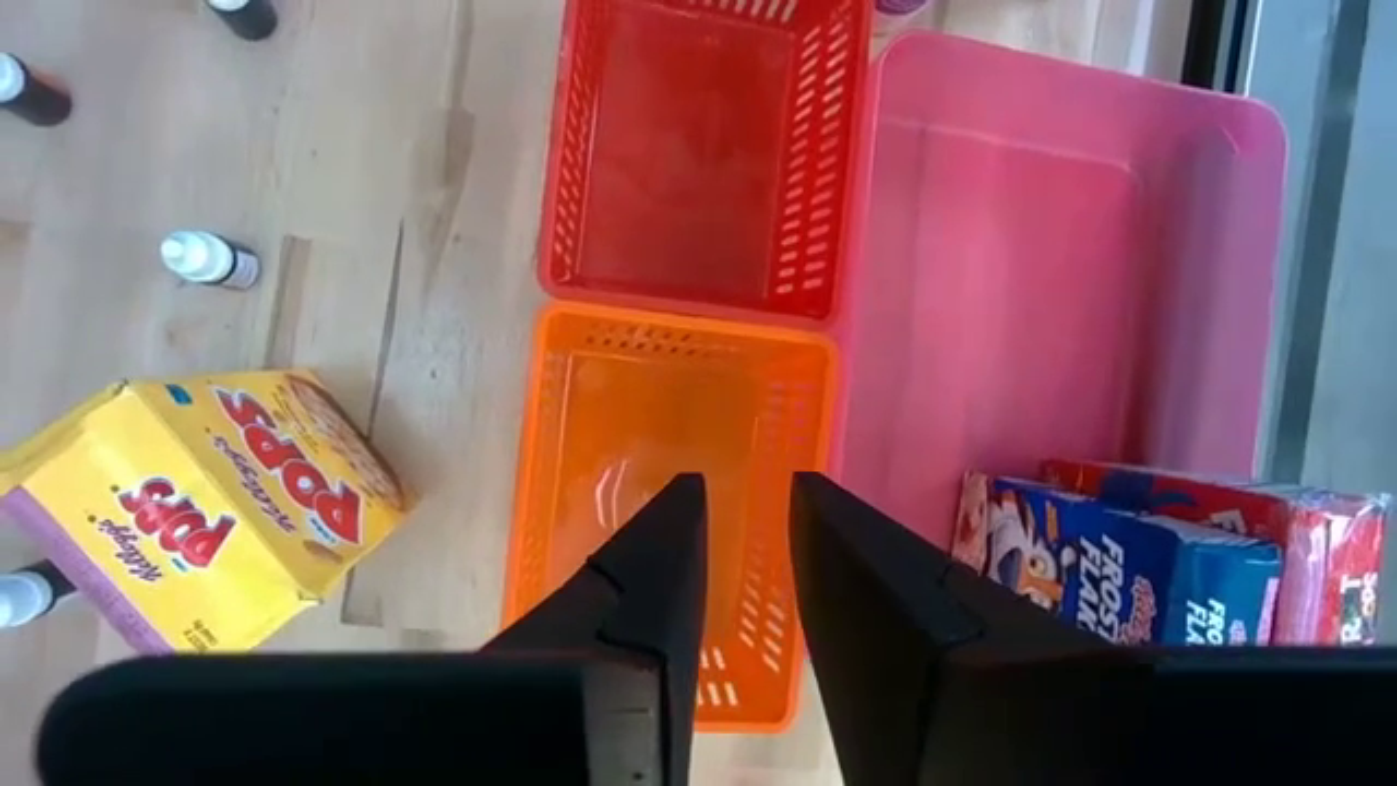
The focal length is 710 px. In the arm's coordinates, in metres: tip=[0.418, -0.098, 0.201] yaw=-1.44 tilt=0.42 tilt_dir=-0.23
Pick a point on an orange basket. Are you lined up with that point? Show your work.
Orange basket: pixel (666, 394)
Where the gripper would land: (647, 447)
Gap right in the image ≈ 0.008 m
Gap up in the image ≈ 0.023 m
Image right, in the arm's axes = (cos(yaw), sin(yaw)) = (cos(-1.44), sin(-1.44)) = (0.130, -0.991)
Image up, in the arm's axes = (-sin(yaw), cos(yaw)) = (0.991, 0.130)
Move = gap right × image right + gap up × image up = 0.008 × (0.130, -0.991) + 0.023 × (0.991, 0.130) = (0.024, -0.005) m
Goal = tip + move = (0.418, -0.098) + (0.024, -0.005) = (0.442, -0.103) m
Length of the move = √(0.024² + (-0.005)²) = 0.025 m
Lined up (within 0.02 m)? 0.025 ≥ 0.02, so no
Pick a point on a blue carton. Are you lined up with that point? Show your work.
Blue carton: pixel (1151, 579)
Where the gripper would land: (647, 447)
Gap right in the image ≈ 0.156 m
Gap up in the image ≈ -0.039 m
Image right, in the arm's axes = (cos(yaw), sin(yaw)) = (cos(-1.44), sin(-1.44)) = (0.130, -0.991)
Image up, in the arm's axes = (-sin(yaw), cos(yaw)) = (0.991, 0.130)
Move = gap right × image right + gap up × image up = 0.156 × (0.130, -0.991) + (-0.039) × (0.991, 0.130) = (-0.018, -0.160) m
Goal = tip + move = (0.418, -0.098) + (-0.018, -0.160) = (0.400, -0.258) m
Length of the move = √((-0.018)² + (-0.160)²) = 0.161 m
Lined up (within 0.02 m)? 0.161 ≥ 0.02, so no
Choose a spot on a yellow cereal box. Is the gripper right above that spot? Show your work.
Yellow cereal box: pixel (206, 494)
Where the gripper would land: (647, 447)
Gap right in the image ≈ -0.119 m
Gap up in the image ≈ -0.006 m
Image right, in the arm's axes = (cos(yaw), sin(yaw)) = (cos(-1.44), sin(-1.44)) = (0.130, -0.991)
Image up, in the arm's axes = (-sin(yaw), cos(yaw)) = (0.991, 0.130)
Move = gap right × image right + gap up × image up = -0.119 × (0.130, -0.991) + (-0.006) × (0.991, 0.130) = (-0.021, 0.117) m
Goal = tip + move = (0.418, -0.098) + (-0.021, 0.117) = (0.397, 0.019) m
Length of the move = √((-0.021)² + 0.117²) = 0.119 m
Lined up (within 0.02 m)? 0.119 ≥ 0.02, so no
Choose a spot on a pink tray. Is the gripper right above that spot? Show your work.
Pink tray: pixel (1055, 326)
Where the gripper would land: (647, 447)
Gap right in the image ≈ 0.201 m
Gap up in the image ≈ 0.058 m
Image right, in the arm's axes = (cos(yaw), sin(yaw)) = (cos(-1.44), sin(-1.44)) = (0.130, -0.991)
Image up, in the arm's axes = (-sin(yaw), cos(yaw)) = (0.991, 0.130)
Move = gap right × image right + gap up × image up = 0.201 × (0.130, -0.991) + 0.058 × (0.991, 0.130) = (0.084, -0.192) m
Goal = tip + move = (0.418, -0.098) + (0.084, -0.192) = (0.502, -0.290) m
Length of the move = √(0.084² + (-0.192)²) = 0.210 m
Lined up (within 0.02 m)? 0.210 ≥ 0.02, so no
